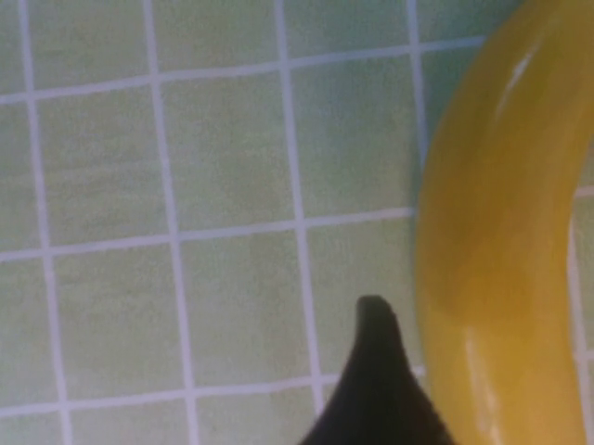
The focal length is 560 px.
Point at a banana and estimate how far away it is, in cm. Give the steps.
Location: (501, 241)
Opposite edges: (418, 219), (569, 223)
Size in pixels = sqrt((569 - 418)**2 + (223 - 219)**2) = 151 px
Actual size ~ 4.2 cm
Depth = focal length * actual size / size in pixels = 560 * 4.2 / 151 = 15.6 cm
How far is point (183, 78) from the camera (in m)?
0.19
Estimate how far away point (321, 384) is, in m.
0.19
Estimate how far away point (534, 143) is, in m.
0.15
